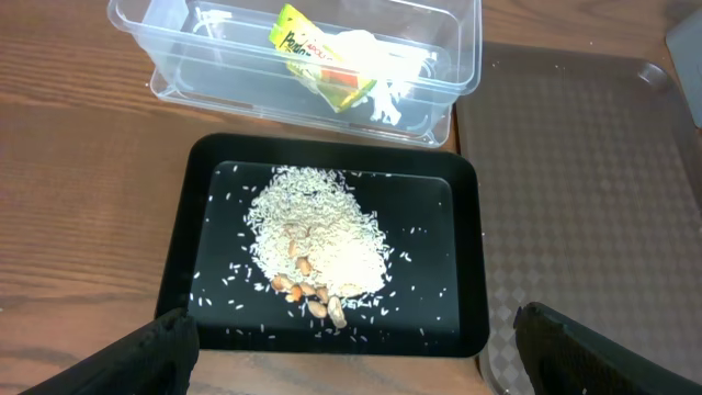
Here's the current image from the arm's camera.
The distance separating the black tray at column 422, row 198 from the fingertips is 0.29 m.
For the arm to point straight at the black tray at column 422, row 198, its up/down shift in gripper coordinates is 0.09 m down.
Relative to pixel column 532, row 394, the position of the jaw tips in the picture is higher.
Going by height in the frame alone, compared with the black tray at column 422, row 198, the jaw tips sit lower.
